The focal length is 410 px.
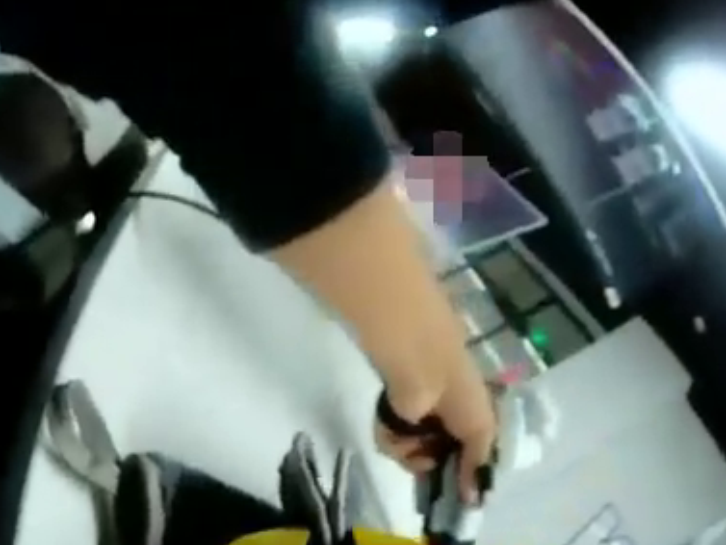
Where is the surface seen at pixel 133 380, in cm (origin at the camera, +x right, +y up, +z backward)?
(-8.7, -3.9, -13.3)

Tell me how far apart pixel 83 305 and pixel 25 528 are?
9.5cm

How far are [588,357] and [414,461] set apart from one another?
304.9 cm

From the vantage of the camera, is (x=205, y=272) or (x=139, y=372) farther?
(x=205, y=272)

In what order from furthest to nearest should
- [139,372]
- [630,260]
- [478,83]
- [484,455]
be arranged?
1. [478,83]
2. [630,260]
3. [484,455]
4. [139,372]

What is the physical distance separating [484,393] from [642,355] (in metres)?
3.165

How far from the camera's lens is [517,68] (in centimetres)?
68.3

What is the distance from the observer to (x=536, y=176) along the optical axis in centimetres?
67.7

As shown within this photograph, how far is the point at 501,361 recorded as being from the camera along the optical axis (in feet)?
12.562

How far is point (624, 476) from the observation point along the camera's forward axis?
2.252 meters

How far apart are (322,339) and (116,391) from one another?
37.7 cm

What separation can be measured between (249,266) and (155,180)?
0.130m

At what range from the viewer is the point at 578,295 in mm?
3739

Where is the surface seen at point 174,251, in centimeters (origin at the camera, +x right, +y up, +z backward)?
(-11.3, 1.6, -22.9)

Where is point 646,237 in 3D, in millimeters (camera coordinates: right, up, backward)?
(494, 83, -589)

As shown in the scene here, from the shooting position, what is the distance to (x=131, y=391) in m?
0.129

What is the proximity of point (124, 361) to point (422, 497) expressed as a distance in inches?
12.01

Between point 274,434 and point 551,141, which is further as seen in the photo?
point 551,141

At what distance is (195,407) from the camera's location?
0.537 ft

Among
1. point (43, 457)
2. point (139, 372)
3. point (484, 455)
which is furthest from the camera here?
point (484, 455)

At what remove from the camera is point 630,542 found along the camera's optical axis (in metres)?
1.900

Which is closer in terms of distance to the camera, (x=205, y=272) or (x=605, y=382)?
(x=205, y=272)

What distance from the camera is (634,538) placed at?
190.8 centimetres
